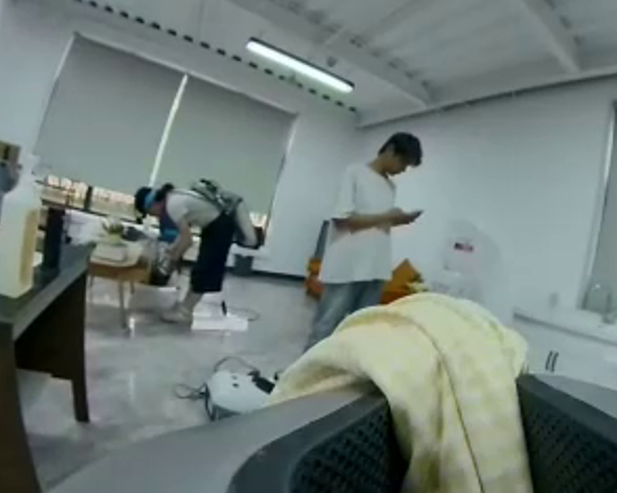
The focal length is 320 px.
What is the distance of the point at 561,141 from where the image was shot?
188.1cm

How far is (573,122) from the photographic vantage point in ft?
5.85

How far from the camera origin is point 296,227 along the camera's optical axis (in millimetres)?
4954

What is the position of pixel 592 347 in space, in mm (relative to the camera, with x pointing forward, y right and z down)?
(1169, 1413, 589)

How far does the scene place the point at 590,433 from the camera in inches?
2.10

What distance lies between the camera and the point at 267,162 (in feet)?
15.52

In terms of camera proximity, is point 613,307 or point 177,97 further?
point 177,97

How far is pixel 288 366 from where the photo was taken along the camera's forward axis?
2.31 metres

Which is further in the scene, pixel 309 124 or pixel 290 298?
pixel 309 124

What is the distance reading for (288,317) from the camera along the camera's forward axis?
11.183 feet

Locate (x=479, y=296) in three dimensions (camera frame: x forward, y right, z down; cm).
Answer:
(246.9, 143.8, 47.1)

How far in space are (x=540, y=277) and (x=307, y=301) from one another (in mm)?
2855

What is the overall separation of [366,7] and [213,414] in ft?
9.74

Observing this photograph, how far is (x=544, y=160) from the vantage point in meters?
2.02

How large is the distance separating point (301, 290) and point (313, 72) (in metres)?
2.82

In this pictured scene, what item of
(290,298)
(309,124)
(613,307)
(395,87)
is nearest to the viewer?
(613,307)

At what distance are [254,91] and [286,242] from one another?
2.17 m

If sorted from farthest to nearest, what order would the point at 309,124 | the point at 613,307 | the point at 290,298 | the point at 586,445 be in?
the point at 309,124 → the point at 290,298 → the point at 613,307 → the point at 586,445

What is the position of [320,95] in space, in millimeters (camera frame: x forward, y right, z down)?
(4598, 56, -2223)

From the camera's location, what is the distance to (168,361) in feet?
6.88

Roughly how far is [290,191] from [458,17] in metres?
3.32

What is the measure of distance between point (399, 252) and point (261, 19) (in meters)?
2.77

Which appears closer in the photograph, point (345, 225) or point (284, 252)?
point (345, 225)
